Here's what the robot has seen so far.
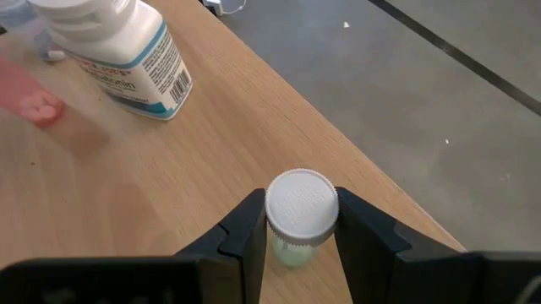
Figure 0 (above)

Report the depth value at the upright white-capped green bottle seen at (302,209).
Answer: 9.3 cm
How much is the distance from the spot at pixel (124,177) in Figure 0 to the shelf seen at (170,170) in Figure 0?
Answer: 2.7 cm
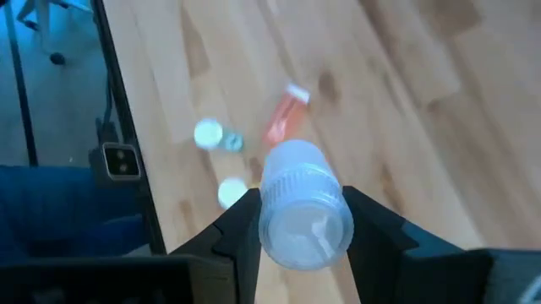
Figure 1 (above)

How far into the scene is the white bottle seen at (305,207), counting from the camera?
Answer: 8.5 cm
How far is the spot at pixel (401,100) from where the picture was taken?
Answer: 26.4 cm
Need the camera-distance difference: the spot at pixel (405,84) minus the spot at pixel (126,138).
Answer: -9.7 cm
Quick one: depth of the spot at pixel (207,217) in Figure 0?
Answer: 15.5 cm
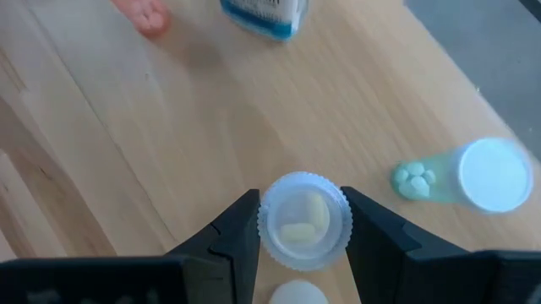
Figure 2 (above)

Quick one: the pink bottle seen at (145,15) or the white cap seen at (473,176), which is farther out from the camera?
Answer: the pink bottle
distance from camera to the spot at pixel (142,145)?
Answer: 15.9 cm
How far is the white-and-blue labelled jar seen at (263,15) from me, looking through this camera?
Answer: 14.4 cm
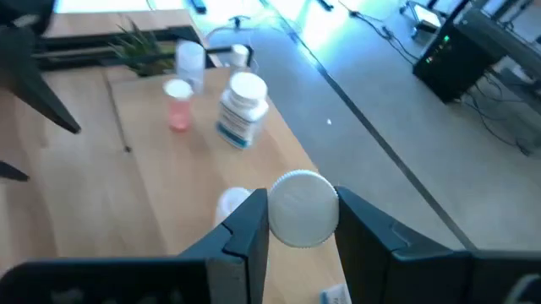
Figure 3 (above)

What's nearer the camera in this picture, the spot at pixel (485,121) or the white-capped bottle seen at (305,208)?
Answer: the white-capped bottle seen at (305,208)
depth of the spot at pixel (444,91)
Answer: 238.3 cm
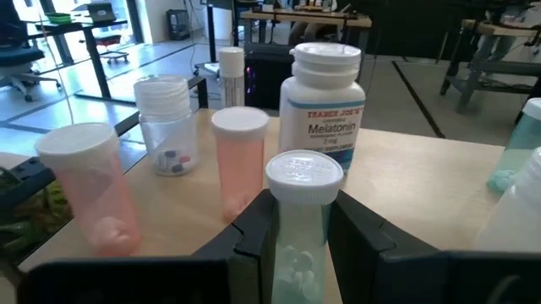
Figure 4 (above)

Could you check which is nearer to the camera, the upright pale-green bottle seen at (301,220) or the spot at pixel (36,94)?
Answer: the upright pale-green bottle seen at (301,220)
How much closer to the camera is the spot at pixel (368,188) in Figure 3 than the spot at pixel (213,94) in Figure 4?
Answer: 135.1 cm
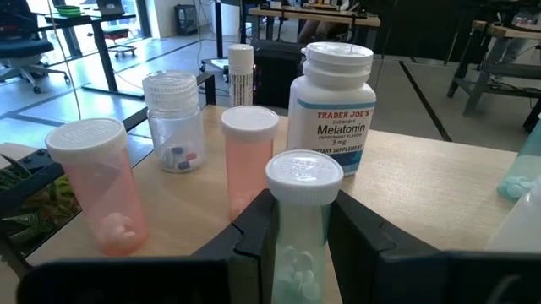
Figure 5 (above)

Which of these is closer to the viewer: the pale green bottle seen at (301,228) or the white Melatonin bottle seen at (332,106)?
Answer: the pale green bottle
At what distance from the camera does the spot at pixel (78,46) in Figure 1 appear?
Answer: 162.8 cm
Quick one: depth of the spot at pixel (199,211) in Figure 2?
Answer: 15.4 cm
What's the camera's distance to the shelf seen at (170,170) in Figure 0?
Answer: 16.6 cm
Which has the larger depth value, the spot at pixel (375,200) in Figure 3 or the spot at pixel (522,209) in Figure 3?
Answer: the spot at pixel (522,209) in Figure 3
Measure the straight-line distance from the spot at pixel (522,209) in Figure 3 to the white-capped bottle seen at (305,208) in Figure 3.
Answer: 248.7 cm
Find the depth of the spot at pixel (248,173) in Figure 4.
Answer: 13.8 cm
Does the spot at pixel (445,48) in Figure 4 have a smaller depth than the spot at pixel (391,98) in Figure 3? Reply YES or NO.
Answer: NO
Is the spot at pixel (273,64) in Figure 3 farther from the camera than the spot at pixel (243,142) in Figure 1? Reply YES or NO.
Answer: YES
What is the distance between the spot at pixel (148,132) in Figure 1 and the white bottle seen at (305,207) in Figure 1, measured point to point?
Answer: 32.4 cm
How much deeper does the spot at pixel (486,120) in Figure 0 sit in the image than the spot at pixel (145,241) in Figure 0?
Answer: 114.6 cm
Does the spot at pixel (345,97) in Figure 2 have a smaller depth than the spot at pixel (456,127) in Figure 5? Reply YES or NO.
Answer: YES
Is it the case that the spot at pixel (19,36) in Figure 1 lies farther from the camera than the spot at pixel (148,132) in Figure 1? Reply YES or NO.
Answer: YES
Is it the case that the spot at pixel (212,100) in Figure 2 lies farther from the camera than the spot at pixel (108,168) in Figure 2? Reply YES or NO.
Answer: NO
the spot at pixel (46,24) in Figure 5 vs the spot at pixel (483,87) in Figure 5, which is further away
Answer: the spot at pixel (483,87) in Figure 5
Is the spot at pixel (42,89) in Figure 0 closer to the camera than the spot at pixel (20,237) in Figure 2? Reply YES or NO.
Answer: YES
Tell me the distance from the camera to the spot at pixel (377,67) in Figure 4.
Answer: 421.0 cm
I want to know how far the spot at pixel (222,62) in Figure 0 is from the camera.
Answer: 19.7 cm
